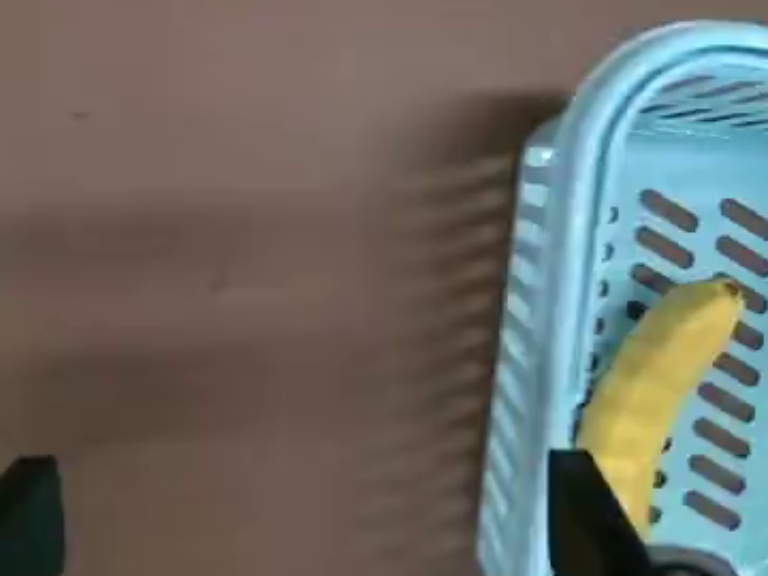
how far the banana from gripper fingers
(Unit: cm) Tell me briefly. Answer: Estimated at 24.6 cm.
